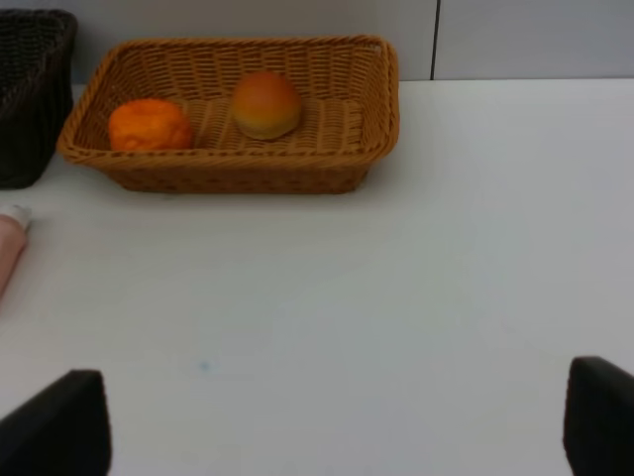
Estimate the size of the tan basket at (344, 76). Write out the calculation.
True size ≈ 29.0 cm
Edges: (67, 119), (398, 113)
Apparent size = √((398 − 67)² + (119 − 113)²) = 331 px
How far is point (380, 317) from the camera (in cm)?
44.8
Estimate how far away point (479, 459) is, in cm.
37.1
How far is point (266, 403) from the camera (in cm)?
40.7
